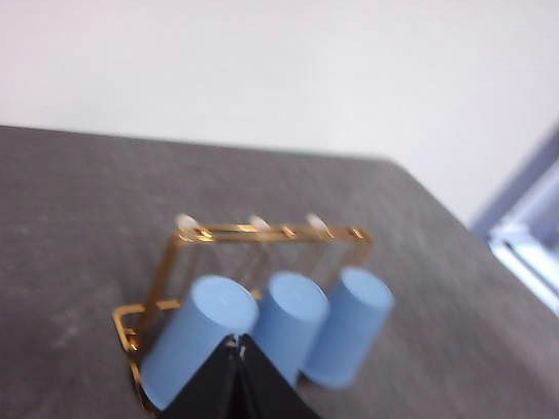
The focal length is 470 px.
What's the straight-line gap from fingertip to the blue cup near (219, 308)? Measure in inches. 9.9 inches.
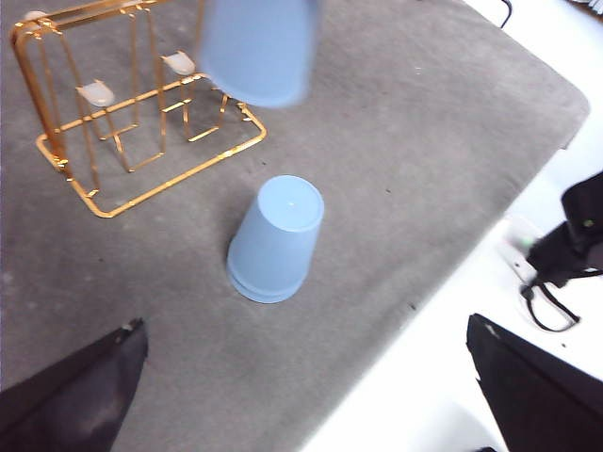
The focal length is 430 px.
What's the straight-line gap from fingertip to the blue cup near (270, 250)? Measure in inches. 9.9 inches.
